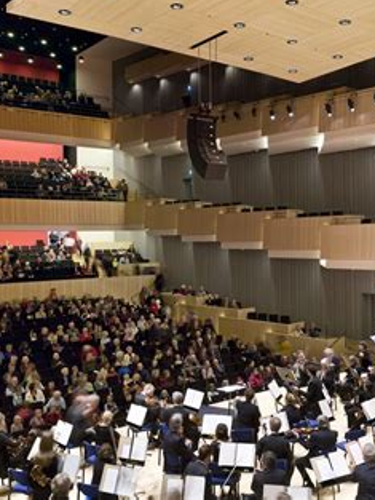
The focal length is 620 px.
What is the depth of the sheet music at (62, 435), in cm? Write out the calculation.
Edges: (66, 421), (59, 445)
Actual span ≈ 28.2 cm
Span in pixels = √((66 - 59)² + (445 - 421)²) = 25 px
Depth = focal length × actual span / span in pixels = 620 × 28.2 / 25 = 699.4 cm
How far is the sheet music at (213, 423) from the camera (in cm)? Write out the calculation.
Edges: (201, 424), (232, 424)
Actual span ≈ 37.8 cm
Span in pixels = 232 - 201 = 31 px
Depth = focal length × actual span / span in pixels = 620 × 37.8 / 31 = 756.0 cm
